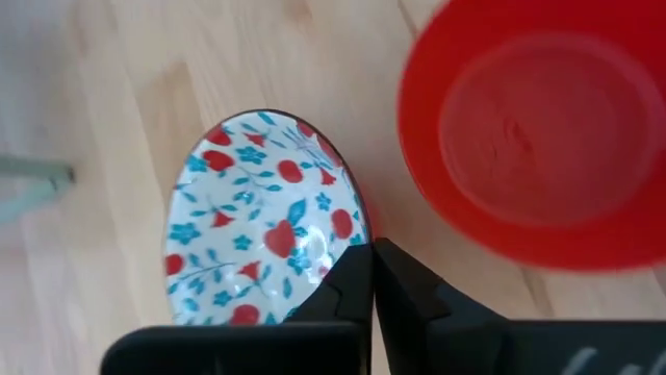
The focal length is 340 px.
Q: depth of the floral bowl located at (260,225)
A: 17.7cm.
Q: depth of the blurred red disc located at (541,135)
A: 15.4cm.
Q: what is distance of the spot at pixel (408,165) to the camera
A: 13.1cm.
Q: Which is further into the scene, the spot at pixel (93,49) or the spot at pixel (219,233)?
A: The spot at pixel (93,49).
